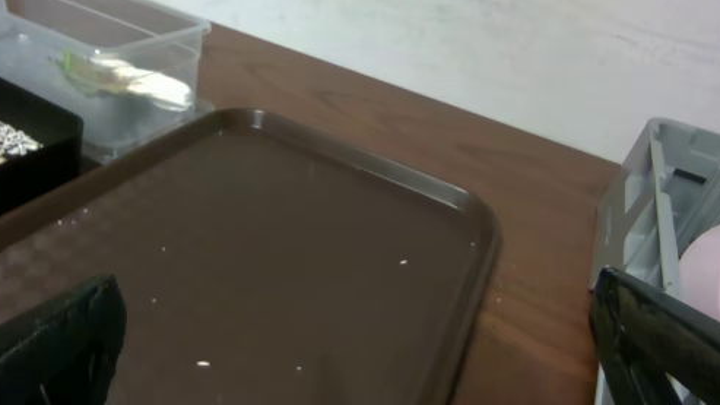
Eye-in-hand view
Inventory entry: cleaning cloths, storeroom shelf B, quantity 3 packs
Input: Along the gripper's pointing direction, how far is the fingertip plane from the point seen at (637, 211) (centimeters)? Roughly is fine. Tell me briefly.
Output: Estimated 21 cm.
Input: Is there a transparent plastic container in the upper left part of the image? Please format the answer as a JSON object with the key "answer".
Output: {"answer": "yes"}
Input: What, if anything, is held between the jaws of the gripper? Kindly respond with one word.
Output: Nothing
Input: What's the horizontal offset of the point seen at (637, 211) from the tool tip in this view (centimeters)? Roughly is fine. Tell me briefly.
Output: Best guess: 20 cm to the right.
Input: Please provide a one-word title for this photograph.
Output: Tabletop
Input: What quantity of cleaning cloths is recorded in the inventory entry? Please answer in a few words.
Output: 3 packs
